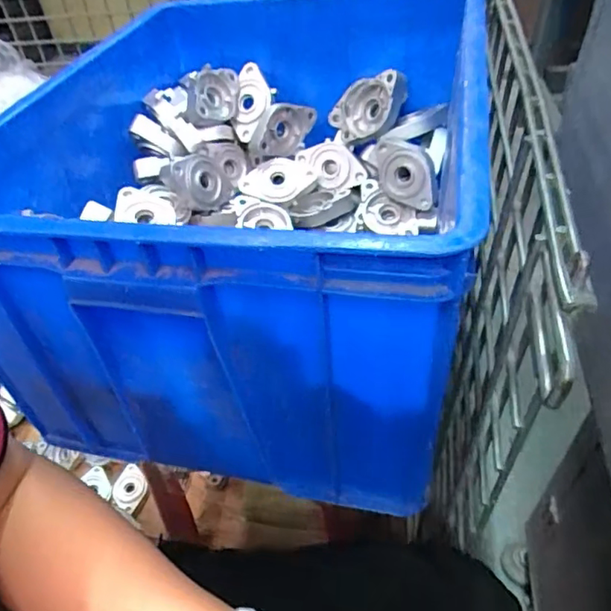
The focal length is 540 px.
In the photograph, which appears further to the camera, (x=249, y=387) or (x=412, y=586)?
(x=412, y=586)

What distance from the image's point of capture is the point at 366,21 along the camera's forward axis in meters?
0.705

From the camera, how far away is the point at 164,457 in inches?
19.98

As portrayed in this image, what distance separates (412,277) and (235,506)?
77.4 centimetres

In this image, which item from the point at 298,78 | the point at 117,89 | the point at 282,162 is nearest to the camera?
the point at 117,89

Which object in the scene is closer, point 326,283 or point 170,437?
point 326,283

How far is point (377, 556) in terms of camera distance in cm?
57.0

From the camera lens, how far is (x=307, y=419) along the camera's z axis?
41.3 cm

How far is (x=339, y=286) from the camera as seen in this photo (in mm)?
314

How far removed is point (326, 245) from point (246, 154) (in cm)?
50.3

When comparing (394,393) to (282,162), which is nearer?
(394,393)

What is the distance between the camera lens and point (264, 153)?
72.5 cm

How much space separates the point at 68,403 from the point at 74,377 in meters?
0.050

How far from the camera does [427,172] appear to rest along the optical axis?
680 mm

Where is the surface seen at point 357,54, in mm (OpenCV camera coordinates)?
(69, -342, 758)

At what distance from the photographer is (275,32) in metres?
0.737

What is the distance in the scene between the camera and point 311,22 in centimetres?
71.8

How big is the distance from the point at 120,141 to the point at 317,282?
0.433 meters

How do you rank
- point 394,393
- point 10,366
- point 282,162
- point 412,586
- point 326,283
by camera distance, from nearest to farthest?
point 326,283 < point 394,393 < point 10,366 < point 412,586 < point 282,162

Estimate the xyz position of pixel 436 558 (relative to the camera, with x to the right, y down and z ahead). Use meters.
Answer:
(0.131, 0.256, 0.554)

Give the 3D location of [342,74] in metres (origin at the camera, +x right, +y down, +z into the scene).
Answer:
(0.051, -0.330, 0.791)

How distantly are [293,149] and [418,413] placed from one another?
0.479 m

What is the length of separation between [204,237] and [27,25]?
1126 millimetres
